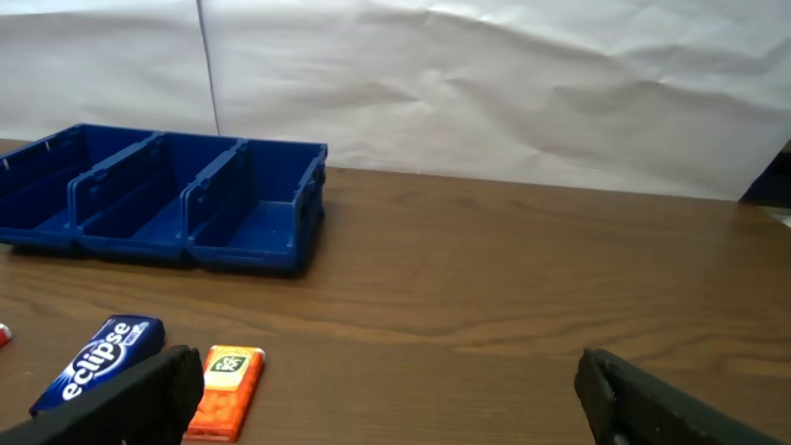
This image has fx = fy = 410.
Input: Horizontally in the image, which side of the gripper is the orange box seen at column 226, row 377 on?
Output: left
Input: State whether the blue pack seen at column 100, row 359 lies to the right or left of the orange box seen at column 226, row 377 as seen in the image.
Output: left
Input: Which way in the image should the gripper move, vertically, to back off from the blue pack seen at column 100, row 359? Reply with up or down.
Output: up
Input: Does moving the gripper forward 6 centimetres result in the fingertips passing the orange box seen at column 226, row 377? Answer yes or no.
Output: no
